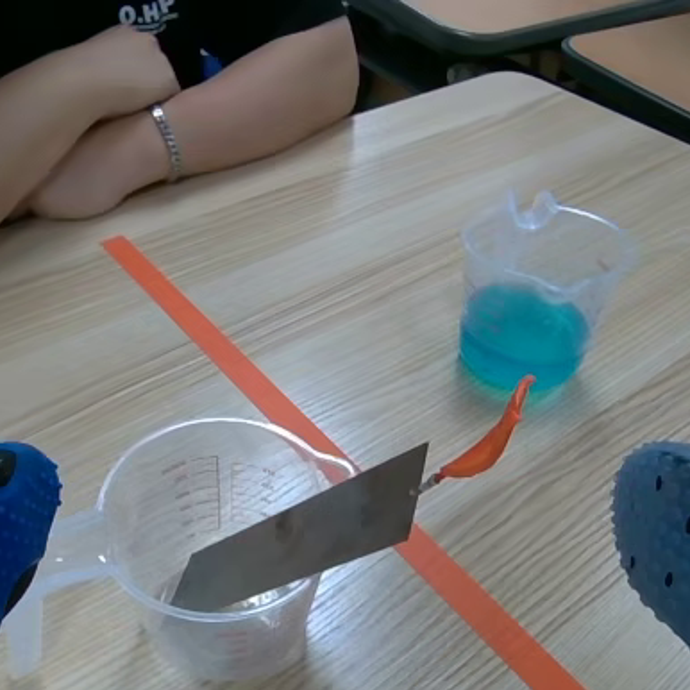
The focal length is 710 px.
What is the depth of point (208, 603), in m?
0.308
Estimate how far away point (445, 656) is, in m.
0.323
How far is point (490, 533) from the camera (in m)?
0.369
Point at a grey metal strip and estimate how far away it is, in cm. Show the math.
Location: (311, 542)
Endpoints: (291, 508), (321, 571)
Size in the image = sqrt((321 - 291)**2 + (571 - 508)**2) = 70 px
Physical size ~ 2.3 cm
Depth = focal length * physical size / size in the image = 710 * 2.3 / 70 = 23.3 cm
